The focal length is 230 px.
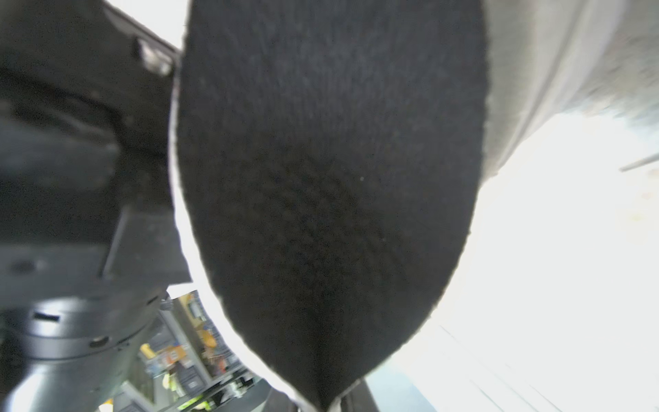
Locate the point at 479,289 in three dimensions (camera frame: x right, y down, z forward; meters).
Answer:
(0.133, 0.055, 0.190)

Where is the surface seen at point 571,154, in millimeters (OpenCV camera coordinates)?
(133, -32, 122)

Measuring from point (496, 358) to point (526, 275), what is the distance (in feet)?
0.28

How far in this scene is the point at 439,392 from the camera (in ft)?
0.90

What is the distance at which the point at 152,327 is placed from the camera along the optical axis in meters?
0.11

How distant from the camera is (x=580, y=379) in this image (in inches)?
5.85

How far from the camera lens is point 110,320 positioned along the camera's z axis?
96 millimetres

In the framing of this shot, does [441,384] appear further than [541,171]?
Yes

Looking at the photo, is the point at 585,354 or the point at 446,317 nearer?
the point at 585,354

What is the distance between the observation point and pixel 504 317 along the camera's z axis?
0.18 meters

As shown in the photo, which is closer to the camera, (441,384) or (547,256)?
(547,256)

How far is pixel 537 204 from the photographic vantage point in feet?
0.46

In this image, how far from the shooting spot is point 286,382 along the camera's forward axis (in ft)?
0.20

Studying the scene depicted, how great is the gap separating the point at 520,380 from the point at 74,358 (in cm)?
28.5

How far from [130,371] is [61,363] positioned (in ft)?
0.10

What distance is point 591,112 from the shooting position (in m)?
0.11

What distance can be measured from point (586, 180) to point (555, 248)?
0.132 feet
